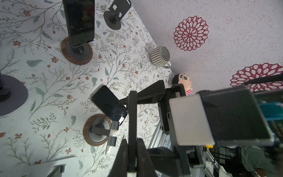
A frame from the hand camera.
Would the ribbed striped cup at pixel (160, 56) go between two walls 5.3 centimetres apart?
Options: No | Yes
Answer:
No
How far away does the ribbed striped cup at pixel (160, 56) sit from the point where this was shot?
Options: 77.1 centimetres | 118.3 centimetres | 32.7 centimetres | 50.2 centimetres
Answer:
50.2 centimetres
